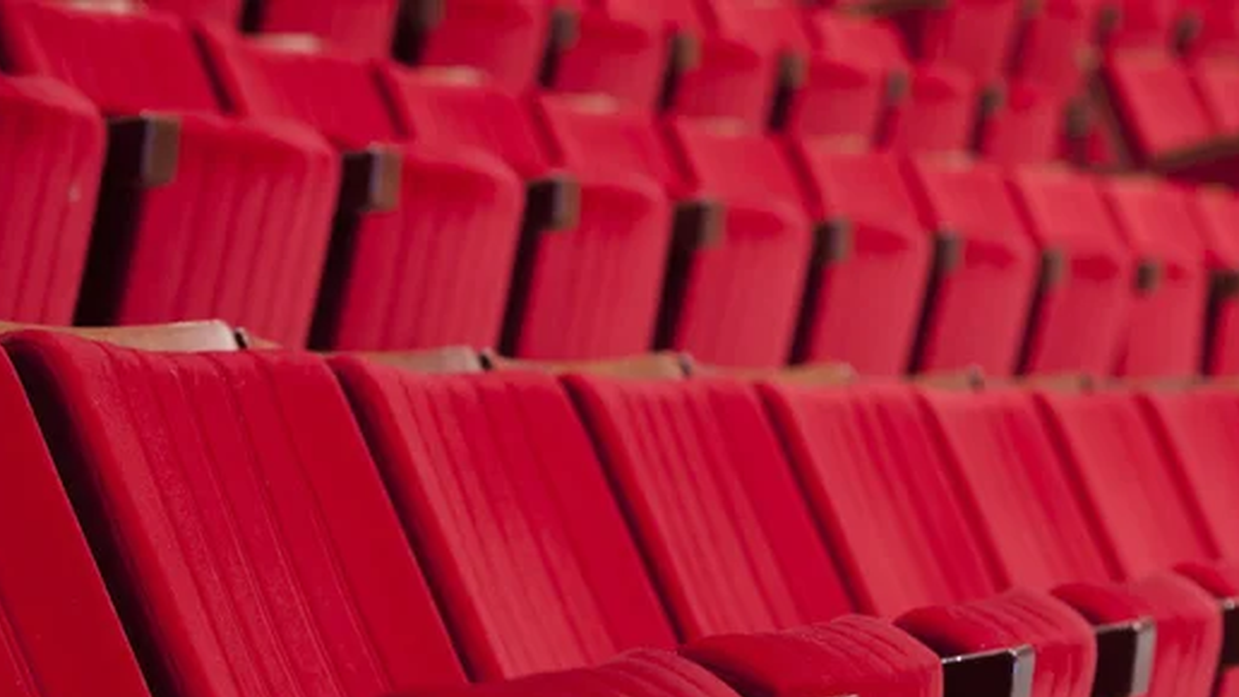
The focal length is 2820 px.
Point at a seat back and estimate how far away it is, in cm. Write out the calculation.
Location: (238, 532)
Edge pixels: (46, 335), (378, 695)
Span in pixels = sqrt((378 - 46)**2 + (695 - 335)**2) = 490 px
Actual span ~ 55.0 cm
Depth = focal length * actual span / span in pixels = 2820 * 55.0 / 490 = 316.5 cm
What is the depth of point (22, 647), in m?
2.83
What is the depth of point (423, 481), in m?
3.44
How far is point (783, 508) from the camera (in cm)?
406.4
